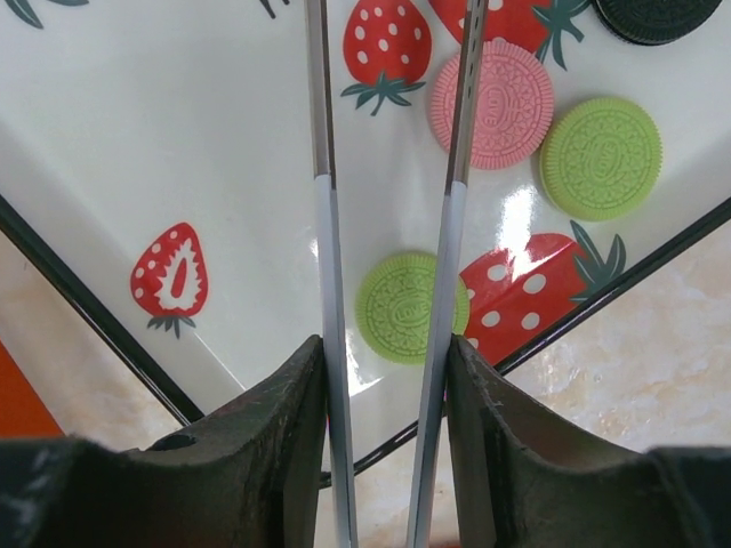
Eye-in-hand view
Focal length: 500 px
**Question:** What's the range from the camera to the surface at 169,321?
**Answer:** around 20.7 cm

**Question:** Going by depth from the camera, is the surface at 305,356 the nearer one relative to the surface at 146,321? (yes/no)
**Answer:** yes

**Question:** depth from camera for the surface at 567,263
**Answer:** around 18.8 cm

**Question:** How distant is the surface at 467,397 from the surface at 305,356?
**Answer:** around 4.2 cm

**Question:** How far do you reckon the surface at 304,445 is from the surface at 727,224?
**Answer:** around 18.7 cm

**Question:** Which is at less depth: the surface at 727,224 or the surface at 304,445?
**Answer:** the surface at 304,445

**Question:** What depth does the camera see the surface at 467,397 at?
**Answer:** around 9.9 cm

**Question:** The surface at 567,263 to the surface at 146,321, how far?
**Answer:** around 17.0 cm

